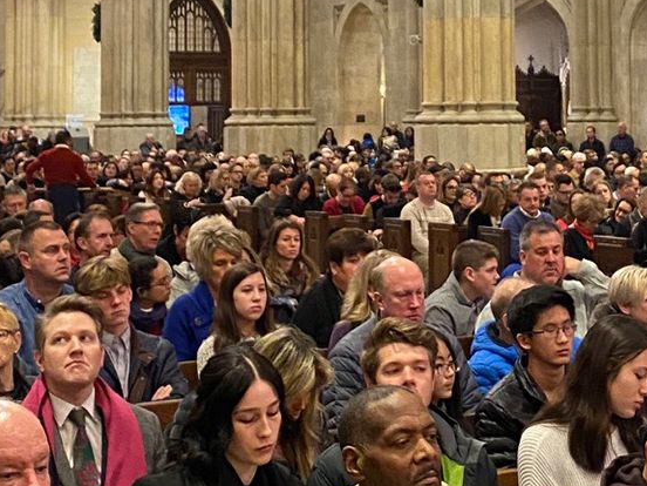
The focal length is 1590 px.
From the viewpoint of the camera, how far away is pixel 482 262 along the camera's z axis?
8.06 m

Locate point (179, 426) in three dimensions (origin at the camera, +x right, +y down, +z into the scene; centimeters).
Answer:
(-39, 50, 432)

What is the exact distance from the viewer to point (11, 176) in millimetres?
21923

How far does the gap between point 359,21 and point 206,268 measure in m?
27.2

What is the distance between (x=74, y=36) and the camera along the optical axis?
1434 inches

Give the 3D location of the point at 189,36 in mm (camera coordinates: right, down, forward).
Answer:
(-3195, -4900, 38190)

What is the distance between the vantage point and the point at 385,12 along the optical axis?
33481mm

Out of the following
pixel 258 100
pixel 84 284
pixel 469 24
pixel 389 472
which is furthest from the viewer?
pixel 258 100

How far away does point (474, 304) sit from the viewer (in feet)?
27.1

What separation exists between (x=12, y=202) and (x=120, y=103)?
53.2ft

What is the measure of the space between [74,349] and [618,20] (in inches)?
934

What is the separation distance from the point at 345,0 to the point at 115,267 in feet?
93.3

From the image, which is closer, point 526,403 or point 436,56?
point 526,403

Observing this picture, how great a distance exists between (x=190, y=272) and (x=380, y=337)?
4598mm

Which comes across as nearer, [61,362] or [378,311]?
[61,362]

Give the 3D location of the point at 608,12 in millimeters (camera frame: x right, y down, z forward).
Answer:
(5007, -4038, 27862)

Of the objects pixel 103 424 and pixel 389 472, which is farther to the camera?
pixel 103 424

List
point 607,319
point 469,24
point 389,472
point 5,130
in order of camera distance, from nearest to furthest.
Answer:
1. point 389,472
2. point 607,319
3. point 469,24
4. point 5,130

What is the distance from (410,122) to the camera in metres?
28.1

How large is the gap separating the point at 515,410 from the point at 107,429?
1.46 m

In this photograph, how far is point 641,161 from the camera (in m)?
22.8

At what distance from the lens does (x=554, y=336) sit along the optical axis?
566 centimetres

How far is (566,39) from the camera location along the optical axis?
34531 millimetres
